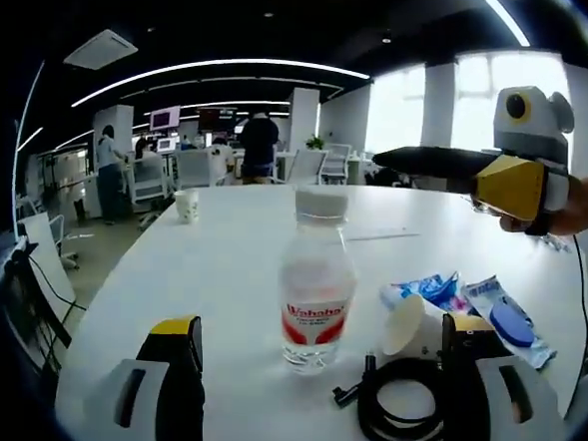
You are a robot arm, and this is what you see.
### i need the depth for the point at x=323, y=170
3.28m

### If I'm looking through this camera, how far away is the point at x=320, y=201?
0.12m

### Based on this photo, what's the distance between the point at x=320, y=201 and the point at x=351, y=88?
5.72m

### Which is at a greater distance from the camera, the point at x=173, y=122 or the point at x=183, y=192?
The point at x=173, y=122

### Is the point at x=293, y=140 more than 7.5m from where the picture was taken? Yes or no?
No

### Is the point at x=262, y=354 or is the point at x=351, y=88 the farther one from the camera?
The point at x=351, y=88

### Please determine how far apart the point at x=262, y=354 and the point at x=323, y=170 are.
3.26m

